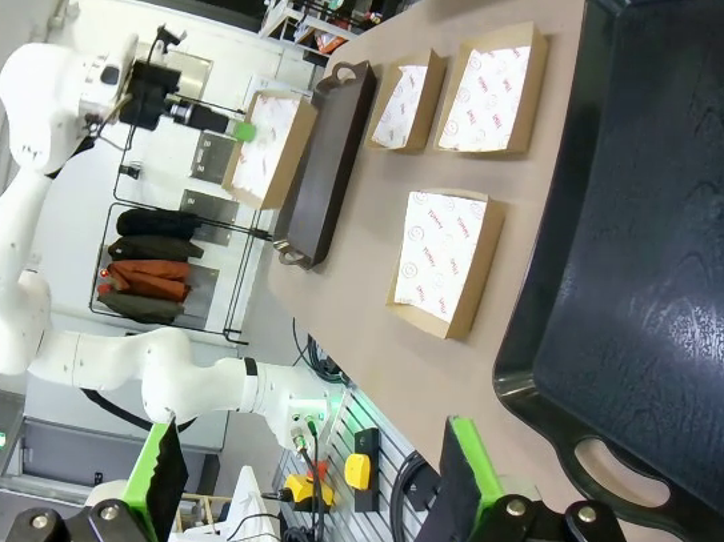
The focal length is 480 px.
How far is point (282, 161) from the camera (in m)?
0.55
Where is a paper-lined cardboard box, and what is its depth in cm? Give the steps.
Location: (452, 232)
Edges: (428, 332), (460, 190)
Size in pixels = sqrt((460 - 428)**2 + (332 - 190)**2) = 146 px
True size ~ 15.7 cm
Distance = focal length * true size / size in pixels = 480 * 15.7 / 146 = 51.6 cm
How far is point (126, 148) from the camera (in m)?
3.85
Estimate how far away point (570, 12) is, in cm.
37.1
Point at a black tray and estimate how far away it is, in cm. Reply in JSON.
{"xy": [612, 354], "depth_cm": 29.2}
